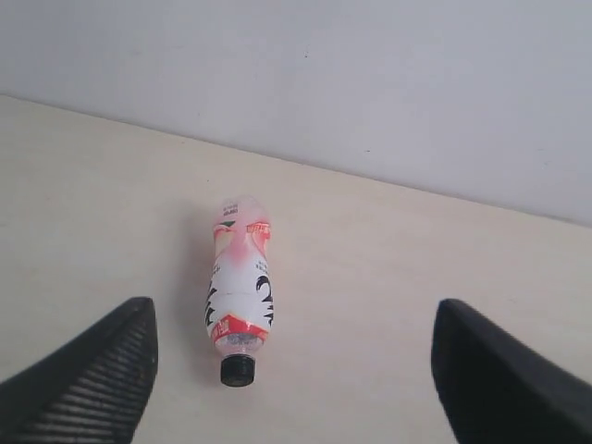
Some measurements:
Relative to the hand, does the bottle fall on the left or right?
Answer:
left
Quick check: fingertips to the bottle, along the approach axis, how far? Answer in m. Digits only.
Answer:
0.286
